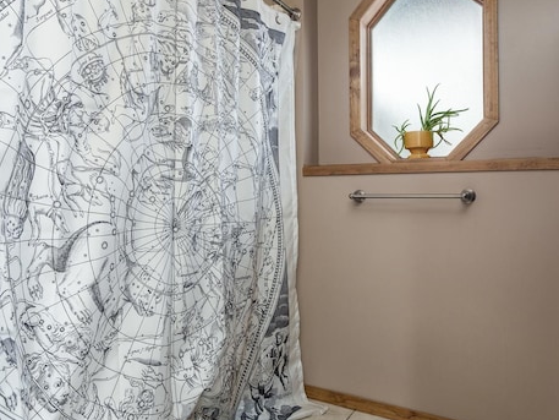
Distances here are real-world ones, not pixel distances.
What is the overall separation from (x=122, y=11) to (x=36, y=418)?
1.04 meters

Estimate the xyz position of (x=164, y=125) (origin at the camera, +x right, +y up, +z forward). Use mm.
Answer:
(-346, 255, 1341)

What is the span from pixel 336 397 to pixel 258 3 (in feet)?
5.62

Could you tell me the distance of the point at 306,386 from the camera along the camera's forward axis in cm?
207

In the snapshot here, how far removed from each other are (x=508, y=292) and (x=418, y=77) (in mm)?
1027

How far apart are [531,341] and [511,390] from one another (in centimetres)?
20

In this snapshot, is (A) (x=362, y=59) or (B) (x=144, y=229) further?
(A) (x=362, y=59)

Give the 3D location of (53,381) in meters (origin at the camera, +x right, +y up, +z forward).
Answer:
(-0.54, -0.41, 1.09)

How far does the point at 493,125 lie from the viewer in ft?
5.96

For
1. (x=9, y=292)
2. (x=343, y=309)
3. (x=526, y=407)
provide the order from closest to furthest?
1. (x=9, y=292)
2. (x=526, y=407)
3. (x=343, y=309)

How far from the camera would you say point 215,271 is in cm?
154

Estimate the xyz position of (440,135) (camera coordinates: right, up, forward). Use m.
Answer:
(0.73, 0.34, 1.99)

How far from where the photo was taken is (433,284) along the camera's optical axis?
1.77m

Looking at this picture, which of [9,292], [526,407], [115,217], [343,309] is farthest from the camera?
[343,309]

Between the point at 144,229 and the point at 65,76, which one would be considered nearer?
the point at 65,76

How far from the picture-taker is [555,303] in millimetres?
1552

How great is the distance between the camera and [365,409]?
1.93 m

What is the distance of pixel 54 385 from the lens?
1.09 meters

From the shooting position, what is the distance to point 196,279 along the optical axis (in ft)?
4.86

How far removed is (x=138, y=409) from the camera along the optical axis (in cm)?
128

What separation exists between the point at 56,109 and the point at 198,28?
23.5 inches

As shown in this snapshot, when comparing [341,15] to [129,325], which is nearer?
[129,325]

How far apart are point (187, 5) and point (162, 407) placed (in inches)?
48.2
